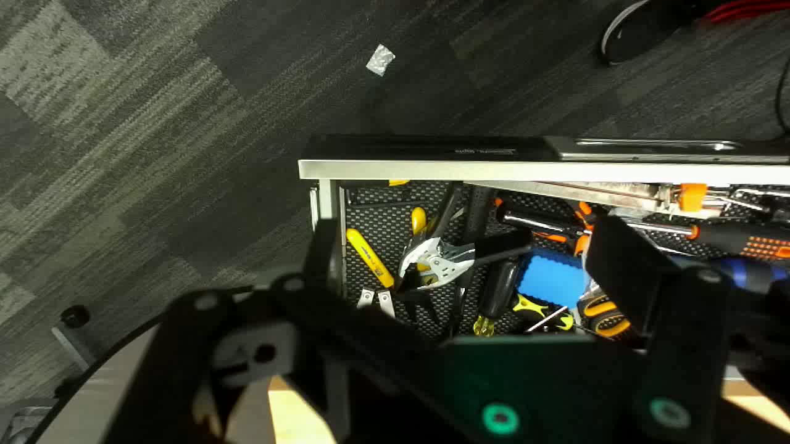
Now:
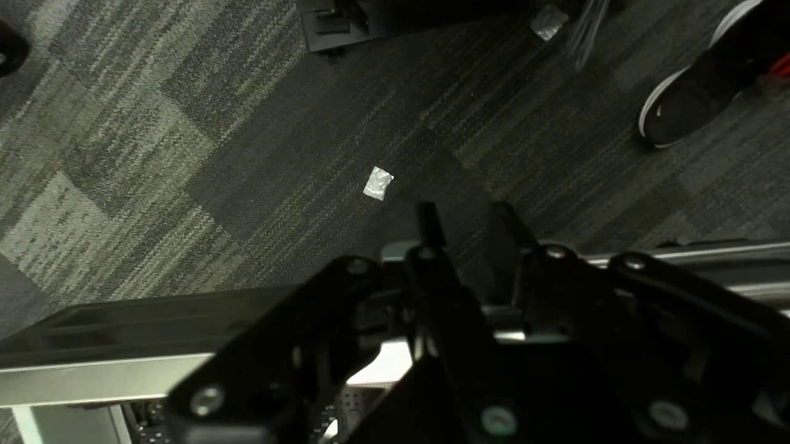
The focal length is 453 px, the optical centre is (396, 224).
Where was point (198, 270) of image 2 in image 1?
[202, 119]
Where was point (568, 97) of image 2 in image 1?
[552, 8]
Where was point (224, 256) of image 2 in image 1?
[229, 109]
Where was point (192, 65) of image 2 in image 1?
out of view
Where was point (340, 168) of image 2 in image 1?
[348, 41]
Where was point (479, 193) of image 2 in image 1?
[464, 81]
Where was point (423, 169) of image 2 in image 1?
[421, 53]
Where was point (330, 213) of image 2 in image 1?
[333, 81]
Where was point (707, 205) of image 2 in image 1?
[632, 115]
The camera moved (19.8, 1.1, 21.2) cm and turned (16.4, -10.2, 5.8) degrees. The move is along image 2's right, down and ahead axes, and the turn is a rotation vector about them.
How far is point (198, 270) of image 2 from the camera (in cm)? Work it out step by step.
Match in image 1: (202, 119)
Lens distortion: small
With the camera's turn undone = (202, 119) rotated by (-16.4, 10.2, -5.8) degrees = (292, 267)
Parallax in x = 292 − 198 = 94 px
Pixels from centre = 292 − 396 = -104 px
Depth = (focal length × move right − pixels from centre × move ahead) / parallax = (453 × 19.8 − (-104) × 21.2) / 94 = (8969.4 − (-2204.8)) / 94 = 11174.2 / 94 = 118.9 cm
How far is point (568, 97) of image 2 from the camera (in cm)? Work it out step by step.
Match in image 1: (552, 8)
Lens distortion: small
With the camera's turn undone = (552, 8) rotated by (-16.4, 10.2, -5.8) degrees = (613, 124)
Parallax in x = 613 − 568 = 45 px
Pixels from centre = 613 − 396 = 217 px
Depth = (focal length × move right − pixels from centre × move ahead) / parallax = (453 × 19.8 − 217 × 21.2) / 45 = (8969.4 − 4600.4) / 45 = 4369 / 45 = 97.1 cm
